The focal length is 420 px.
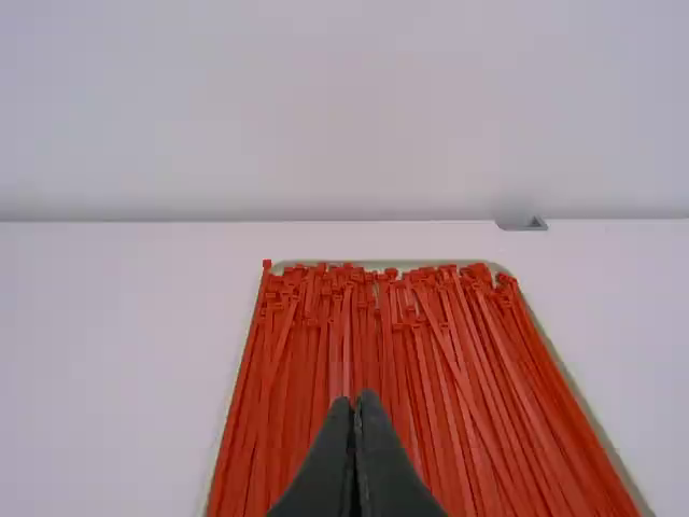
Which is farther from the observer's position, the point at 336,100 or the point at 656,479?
the point at 336,100

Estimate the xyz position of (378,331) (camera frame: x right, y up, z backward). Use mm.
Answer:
(22, -62, -380)

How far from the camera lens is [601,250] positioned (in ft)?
1.69

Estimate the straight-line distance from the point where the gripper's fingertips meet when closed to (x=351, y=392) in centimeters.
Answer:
23.4

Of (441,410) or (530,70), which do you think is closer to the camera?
(441,410)

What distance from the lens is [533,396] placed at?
317 mm

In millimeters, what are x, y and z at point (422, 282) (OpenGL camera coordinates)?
(71, -21, -438)

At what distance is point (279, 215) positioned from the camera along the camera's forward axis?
0.58 metres

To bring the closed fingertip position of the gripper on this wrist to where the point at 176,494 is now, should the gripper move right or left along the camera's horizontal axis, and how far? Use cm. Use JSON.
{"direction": "left", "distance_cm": 11.0}

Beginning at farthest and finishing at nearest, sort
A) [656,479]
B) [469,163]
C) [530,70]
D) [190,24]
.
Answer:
[469,163]
[530,70]
[190,24]
[656,479]

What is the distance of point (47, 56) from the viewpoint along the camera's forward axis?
46.3 cm

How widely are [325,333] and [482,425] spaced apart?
14.7cm

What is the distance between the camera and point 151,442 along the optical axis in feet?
0.93

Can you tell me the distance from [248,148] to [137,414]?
0.34 metres

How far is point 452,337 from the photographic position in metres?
0.37

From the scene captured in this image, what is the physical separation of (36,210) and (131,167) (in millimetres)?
154

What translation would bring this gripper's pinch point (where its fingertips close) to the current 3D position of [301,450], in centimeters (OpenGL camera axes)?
(-3.5, -9.0, -18.3)

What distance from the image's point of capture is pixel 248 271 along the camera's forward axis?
45.8 centimetres

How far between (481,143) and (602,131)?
0.524 feet

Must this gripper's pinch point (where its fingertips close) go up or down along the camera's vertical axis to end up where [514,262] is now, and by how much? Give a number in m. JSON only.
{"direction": "up", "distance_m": 0.035}

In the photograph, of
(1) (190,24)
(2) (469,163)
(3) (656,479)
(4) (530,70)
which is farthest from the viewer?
(2) (469,163)

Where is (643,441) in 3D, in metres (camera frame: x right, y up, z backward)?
(0.204, -0.126, -0.293)

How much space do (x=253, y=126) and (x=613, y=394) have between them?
1.530 ft

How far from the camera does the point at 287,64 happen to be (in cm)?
48.3

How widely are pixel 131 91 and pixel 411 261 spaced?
0.38 m

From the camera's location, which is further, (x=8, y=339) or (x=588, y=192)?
(x=588, y=192)

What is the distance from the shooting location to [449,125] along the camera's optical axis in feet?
1.74
